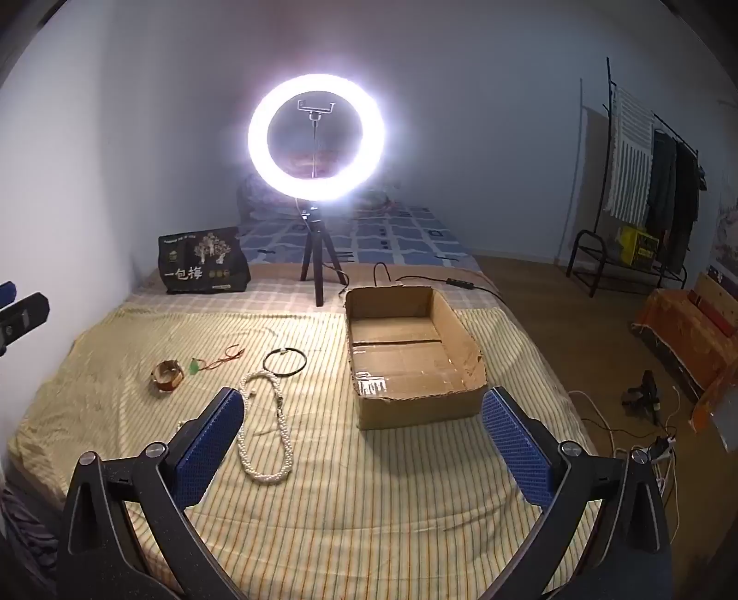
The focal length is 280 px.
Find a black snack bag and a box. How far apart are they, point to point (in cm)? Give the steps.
Black snack bag: pixel (206, 261), depth ≈ 59.7 cm
Box: pixel (416, 363), depth ≈ 43.2 cm
Gap in the image plane ≈ 49.5 cm
Depth gap = 59.7 − 43.2 = 16.5 cm
Straight-line distance = √(gap in the image plane² + depth gap²) = √(49.5² + 16.5²) = 52.2 cm
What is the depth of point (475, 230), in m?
1.81
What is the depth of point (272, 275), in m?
0.71
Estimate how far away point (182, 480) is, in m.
0.06
